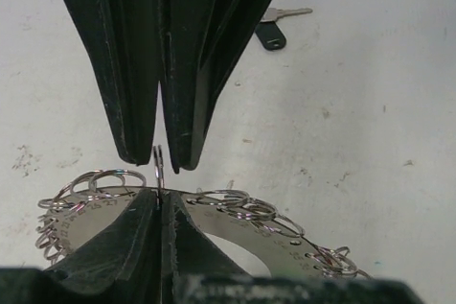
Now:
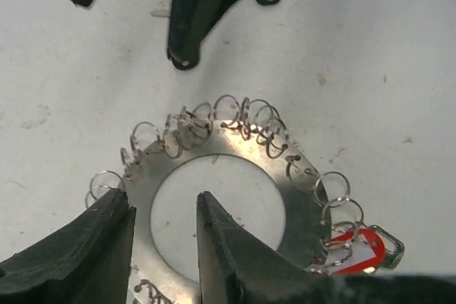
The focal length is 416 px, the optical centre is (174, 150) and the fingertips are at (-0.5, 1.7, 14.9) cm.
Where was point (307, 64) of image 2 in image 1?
[311, 100]
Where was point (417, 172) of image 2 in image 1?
[419, 192]
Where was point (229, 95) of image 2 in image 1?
[242, 130]
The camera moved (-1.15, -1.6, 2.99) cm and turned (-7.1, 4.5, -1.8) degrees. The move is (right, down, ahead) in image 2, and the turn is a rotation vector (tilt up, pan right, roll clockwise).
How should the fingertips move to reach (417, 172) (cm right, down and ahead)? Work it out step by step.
Same point in image 1: (419, 192)
Lens distortion: small
Without the rotation = (419, 192) rotated by (7.1, -4.5, 1.8) degrees = (375, 146)
Shift in x = 375 − 417 = -42 px
Pixels from centre = 375 − 174 = 201 px
Depth = (focal length × move right − pixels from centre × move ahead) ÷ shift = (416 × (-1.15) − 201 × 2.99) ÷ (-42) = (-478.4 − 600.99) ÷ (-42) = -1079.39 ÷ (-42) = 25.7 cm
Right of the camera = (x − centre x) × depth ÷ focal length = (417 − 174) × 25.7 ÷ 416 = 15.0 cm
Down from the camera = (y − centre y) × depth ÷ focal length = (172 − 150) × 25.7 ÷ 416 = 1.4 cm
From the fingertips = (right, down, depth) − fingertips = (15.0, 1.4, 25.7) − (-0.5, 1.7, 14.9) = (15.5, -0.3, 10.8) cm
Is that point where the fingertips would close? no
